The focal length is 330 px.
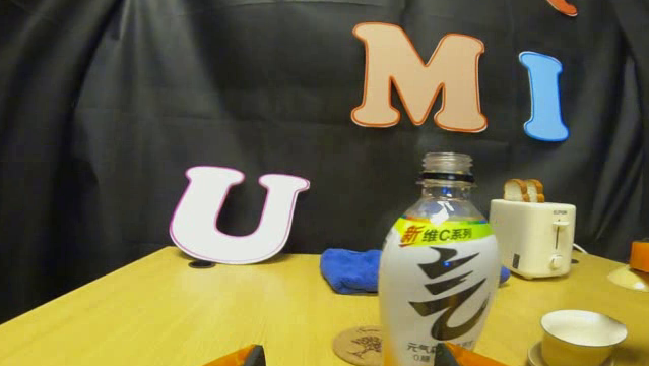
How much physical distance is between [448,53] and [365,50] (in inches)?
9.08

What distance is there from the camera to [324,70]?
762 millimetres

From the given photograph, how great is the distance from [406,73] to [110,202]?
810 mm

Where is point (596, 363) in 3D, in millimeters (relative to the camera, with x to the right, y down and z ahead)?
(221, 163, 153)

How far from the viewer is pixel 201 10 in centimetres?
73.4

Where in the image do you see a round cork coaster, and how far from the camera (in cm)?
(360, 346), 28.4 cm

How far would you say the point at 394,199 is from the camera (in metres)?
0.784

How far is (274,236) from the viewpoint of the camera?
68.1 centimetres

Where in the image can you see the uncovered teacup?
[581, 340]

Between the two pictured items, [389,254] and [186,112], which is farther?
[186,112]

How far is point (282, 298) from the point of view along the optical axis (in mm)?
443

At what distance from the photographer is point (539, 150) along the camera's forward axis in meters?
0.743

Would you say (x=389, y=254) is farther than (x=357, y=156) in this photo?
No

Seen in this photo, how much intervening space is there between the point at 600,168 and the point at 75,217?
141.2 cm

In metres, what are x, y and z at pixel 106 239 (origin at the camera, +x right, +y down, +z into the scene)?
(-0.540, 0.143, 0.657)

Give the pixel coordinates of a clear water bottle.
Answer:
[437,294]

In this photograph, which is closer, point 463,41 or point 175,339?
point 175,339

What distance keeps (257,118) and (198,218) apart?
0.985ft

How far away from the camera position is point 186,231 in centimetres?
64.2

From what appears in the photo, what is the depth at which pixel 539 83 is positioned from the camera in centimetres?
73.9
